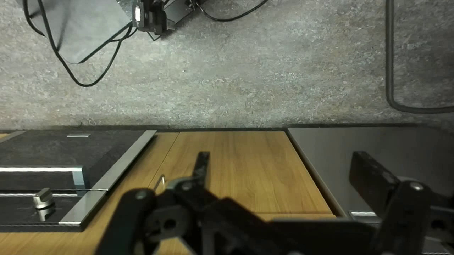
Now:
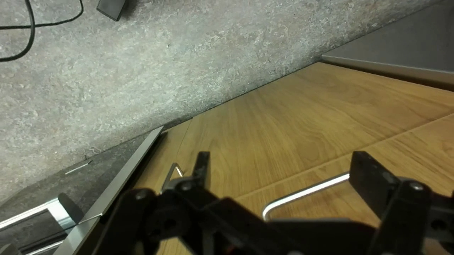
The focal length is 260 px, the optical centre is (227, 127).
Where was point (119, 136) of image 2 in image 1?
[115, 119]
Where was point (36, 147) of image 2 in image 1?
[43, 100]
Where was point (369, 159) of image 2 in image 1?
on the gripper
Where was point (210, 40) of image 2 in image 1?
[216, 81]
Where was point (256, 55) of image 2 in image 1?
[245, 105]
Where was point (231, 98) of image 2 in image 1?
[213, 128]
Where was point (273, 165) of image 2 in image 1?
hidden
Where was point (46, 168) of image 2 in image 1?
[44, 119]
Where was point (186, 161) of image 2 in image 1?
[168, 173]
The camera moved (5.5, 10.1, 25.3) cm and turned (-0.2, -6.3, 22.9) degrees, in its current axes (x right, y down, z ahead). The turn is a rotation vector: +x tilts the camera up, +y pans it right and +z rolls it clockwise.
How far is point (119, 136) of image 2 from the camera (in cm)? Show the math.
Same point in image 1: (115, 119)
Lens distortion: small
Without the rotation = (115, 119) rotated by (0.2, 6.3, -22.9) degrees = (152, 155)
Parallax in x = 152 - 119 = 33 px
Pixels from centre = 152 - 227 = -75 px
Depth = (focal length × move right - pixels from centre × move ahead) / parallax = (260 × 5.5 - (-75) × 25.3) / 33 = (1430 - (-1897.5)) / 33 = 3327.5 / 33 = 100.8 cm
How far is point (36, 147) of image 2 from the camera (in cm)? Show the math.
Same point in image 1: (43, 100)
Lens distortion: small
Without the rotation = (43, 100) rotated by (0.2, 6.3, -22.9) degrees = (86, 164)
Parallax in x = 86 - 36 = 50 px
Pixels from centre = 86 - 227 = -141 px
Depth = (focal length × move right - pixels from centre × move ahead) / parallax = (260 × 5.5 - (-141) × 25.3) / 50 = (1430 - (-3567.3)) / 50 = 4997.3 / 50 = 99.9 cm
